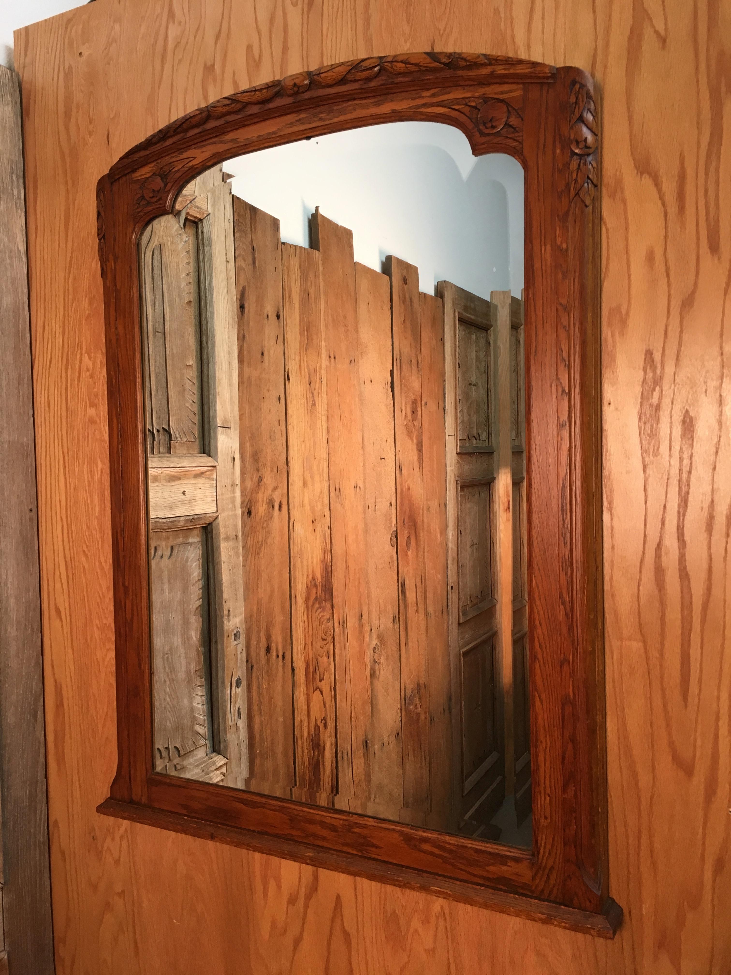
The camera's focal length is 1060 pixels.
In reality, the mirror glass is fifty-eight centimetres wide.
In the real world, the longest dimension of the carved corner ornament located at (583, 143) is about seventeen centimetres.
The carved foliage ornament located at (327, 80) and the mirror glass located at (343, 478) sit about sixty centimetres from each other.
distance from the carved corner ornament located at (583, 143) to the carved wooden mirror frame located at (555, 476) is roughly forty-six centimetres
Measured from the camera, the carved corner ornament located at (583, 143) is one hundred forty-five centimetres away.
